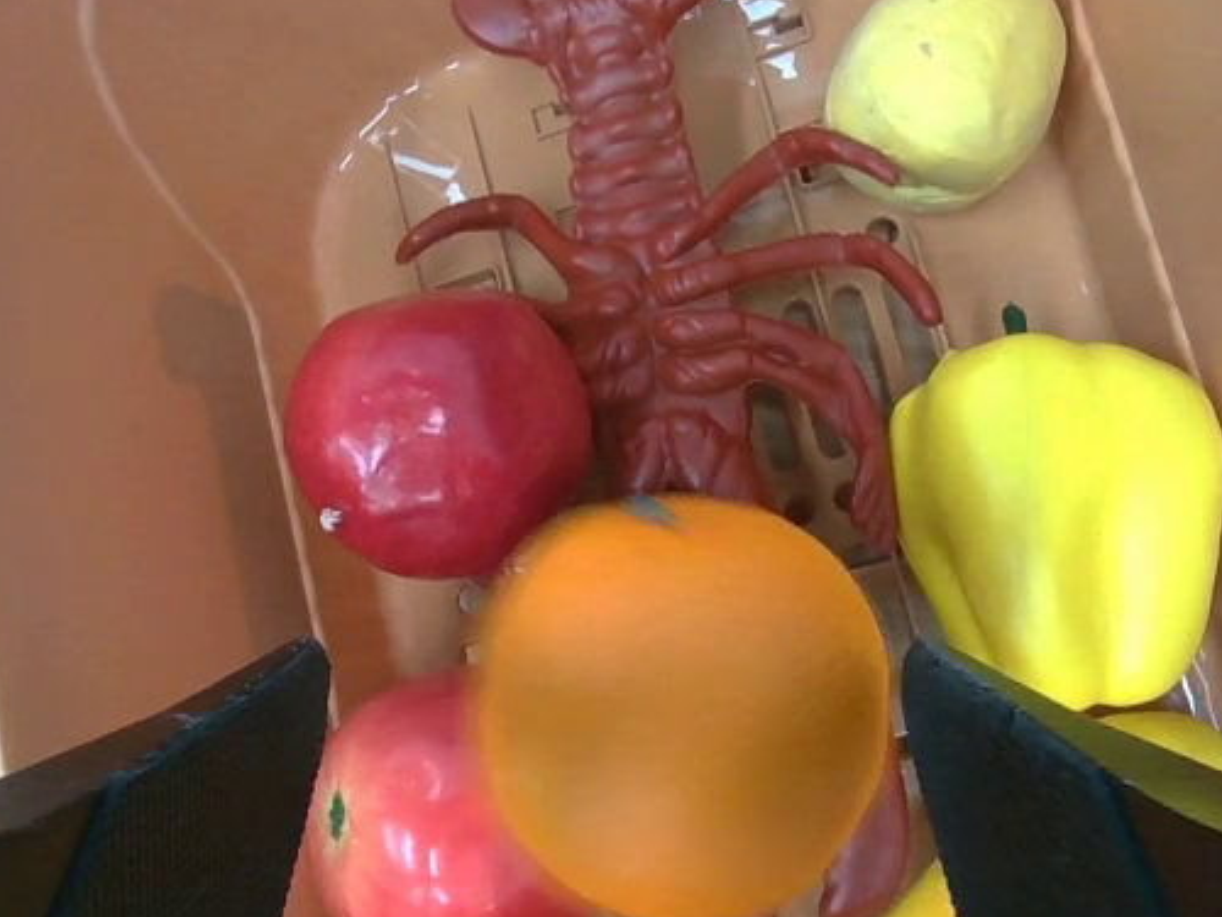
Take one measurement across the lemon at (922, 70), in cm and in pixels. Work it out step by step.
Physical span ≈ 5.6 cm
Edges: (852, 35), (1044, 131)
Apparent span = √((1044 − 852)² + (131 − 35)²) = 215 px
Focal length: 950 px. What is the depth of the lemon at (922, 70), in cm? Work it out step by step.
Depth = focal length × physical span / apparent span = 950 × 5.6 / 215 = 24.7 cm
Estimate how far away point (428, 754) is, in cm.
22.4
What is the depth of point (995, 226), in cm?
27.5
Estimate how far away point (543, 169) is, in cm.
31.2
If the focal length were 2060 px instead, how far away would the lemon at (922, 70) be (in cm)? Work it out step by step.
Depth = focal length × physical span / apparent span = 2060 × 5.6 / 215 = 53.7 cm
